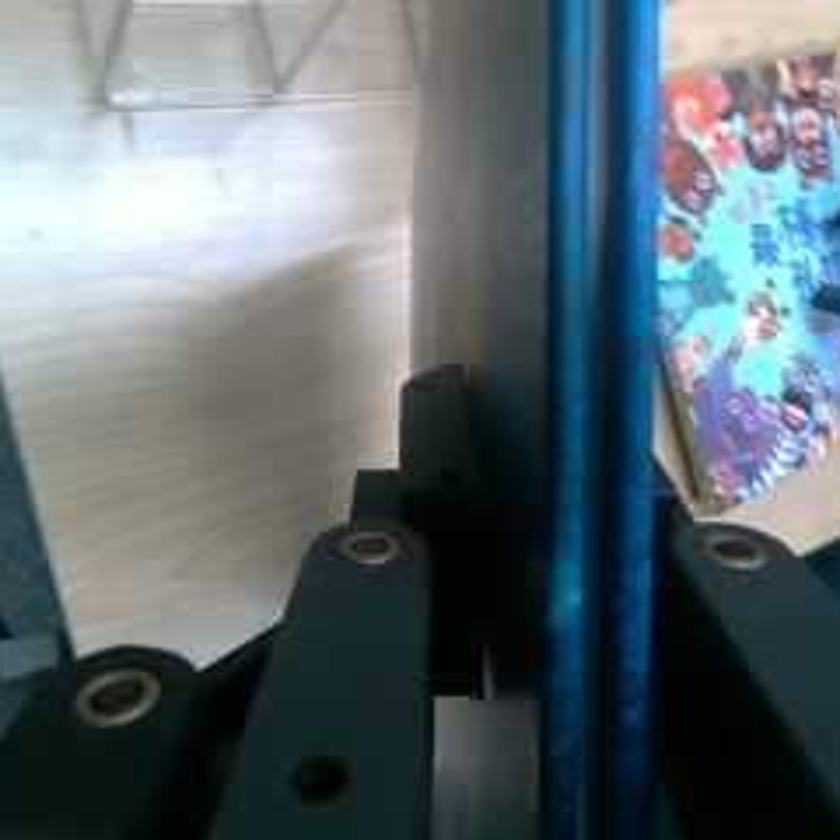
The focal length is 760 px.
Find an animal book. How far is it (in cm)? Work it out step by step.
Location: (785, 376)
Opposite edges: (748, 65), (814, 455)
Apparent span = √((814 - 748)² + (455 - 65)²) = 396 px
Physical span ≈ 25.6 cm
Distance from the camera = focal length · physical span / apparent span = 760 · 25.6 / 396 = 49.1 cm
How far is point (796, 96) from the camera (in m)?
0.501
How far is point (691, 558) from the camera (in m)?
0.074
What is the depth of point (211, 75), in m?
0.344
